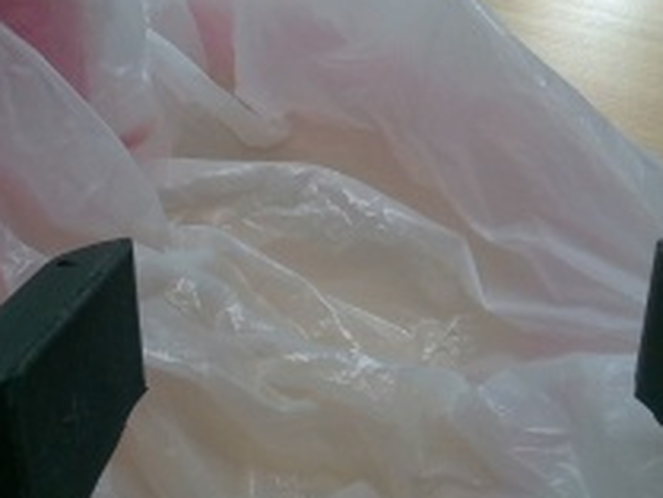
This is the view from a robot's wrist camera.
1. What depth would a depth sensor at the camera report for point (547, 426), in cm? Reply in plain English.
Close to 12.6 centimeters.
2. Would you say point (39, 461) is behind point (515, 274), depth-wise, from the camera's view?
no
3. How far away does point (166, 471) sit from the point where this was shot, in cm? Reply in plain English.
It's 13.6 centimeters away.
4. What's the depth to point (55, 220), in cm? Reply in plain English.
Maybe 13.4 centimeters.
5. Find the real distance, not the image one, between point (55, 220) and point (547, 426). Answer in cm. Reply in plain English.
Roughly 10.1 centimeters.
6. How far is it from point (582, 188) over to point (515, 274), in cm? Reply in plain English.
Approximately 2.6 centimeters.
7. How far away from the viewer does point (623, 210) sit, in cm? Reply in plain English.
About 15.2 centimeters.
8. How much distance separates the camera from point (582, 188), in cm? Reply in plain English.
It's 15.5 centimeters away.
